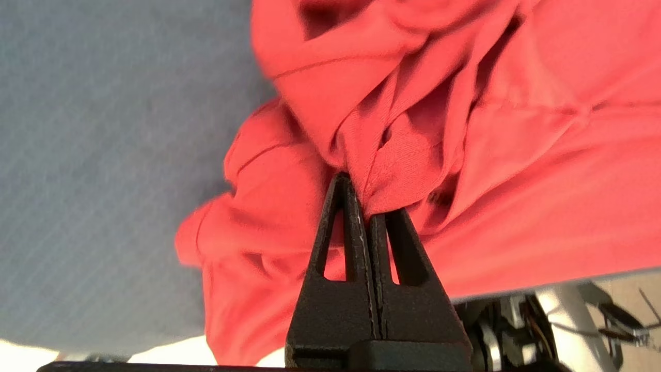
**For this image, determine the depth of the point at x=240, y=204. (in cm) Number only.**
16.5

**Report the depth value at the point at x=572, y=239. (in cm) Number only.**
18.6

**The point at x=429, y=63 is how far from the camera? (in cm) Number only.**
14.4

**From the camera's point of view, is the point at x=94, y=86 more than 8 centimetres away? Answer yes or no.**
Yes

